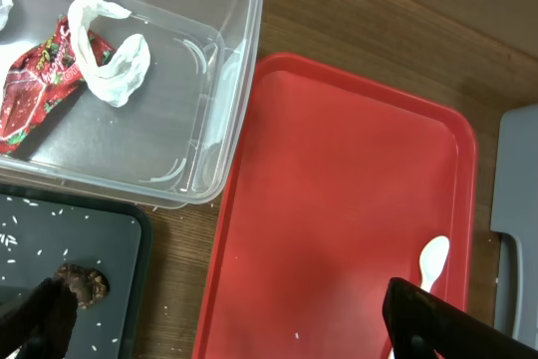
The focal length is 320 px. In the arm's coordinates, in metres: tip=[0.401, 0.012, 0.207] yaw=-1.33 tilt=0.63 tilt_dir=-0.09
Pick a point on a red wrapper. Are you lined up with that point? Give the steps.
Red wrapper: pixel (44, 78)
Where the gripper would land if lowered vertically: (173, 246)
Gap right in the image ≈ -0.115 m
Gap up in the image ≈ 0.143 m
Image right, in the arm's axes = (cos(yaw), sin(yaw)) = (cos(-1.33), sin(-1.33)) = (0.238, -0.971)
Image up, in the arm's axes = (-sin(yaw), cos(yaw)) = (0.971, 0.238)
Move = gap right × image right + gap up × image up = -0.115 × (0.238, -0.971) + 0.143 × (0.971, 0.238) = (0.111, 0.146) m
Target = tip + move = (0.401, 0.012) + (0.111, 0.146) = (0.512, 0.158) m
Length of the move = √(0.111² + 0.146²) = 0.183 m
Lined up (within 0.02 m)? 0.183 ≥ 0.02, so no
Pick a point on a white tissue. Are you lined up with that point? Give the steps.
White tissue: pixel (115, 79)
Where the gripper would land if lowered vertically: (173, 246)
Gap right in the image ≈ -0.057 m
Gap up in the image ≈ 0.145 m
Image right, in the arm's axes = (cos(yaw), sin(yaw)) = (cos(-1.33), sin(-1.33)) = (0.238, -0.971)
Image up, in the arm's axes = (-sin(yaw), cos(yaw)) = (0.971, 0.238)
Move = gap right × image right + gap up × image up = -0.057 × (0.238, -0.971) + 0.145 × (0.971, 0.238) = (0.127, 0.090) m
Target = tip + move = (0.401, 0.012) + (0.127, 0.090) = (0.528, 0.102) m
Length of the move = √(0.127² + 0.090²) = 0.156 m
Lined up (within 0.02 m)? 0.156 ≥ 0.02, so no
